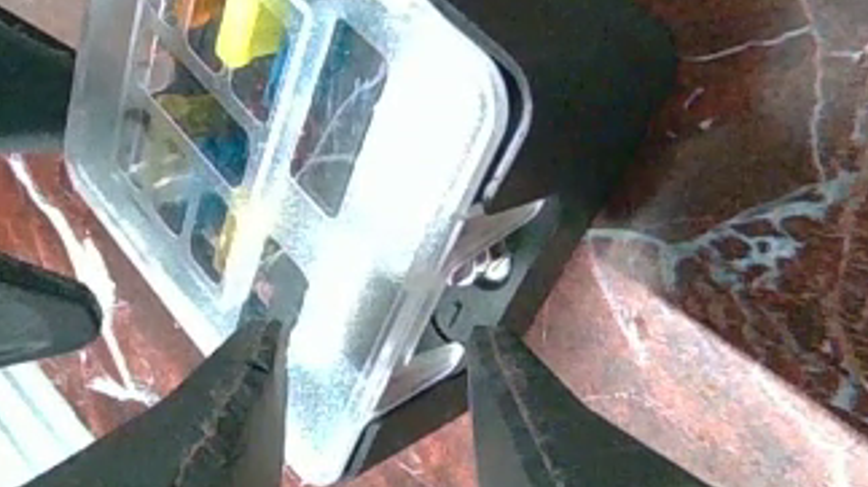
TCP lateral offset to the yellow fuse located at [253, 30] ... left by 1.3 centimeters
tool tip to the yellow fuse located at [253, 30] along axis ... 3.8 centimeters
